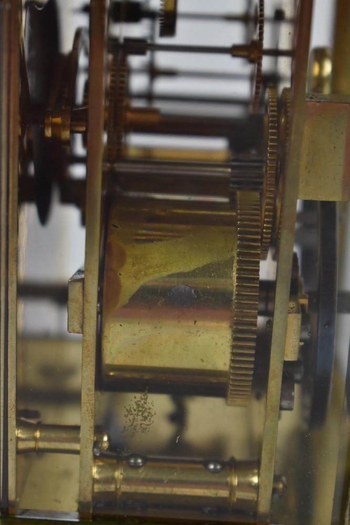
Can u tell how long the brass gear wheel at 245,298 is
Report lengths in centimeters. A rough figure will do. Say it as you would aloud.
four centimetres
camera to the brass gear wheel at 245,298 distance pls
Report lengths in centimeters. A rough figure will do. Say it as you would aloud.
eighteen centimetres
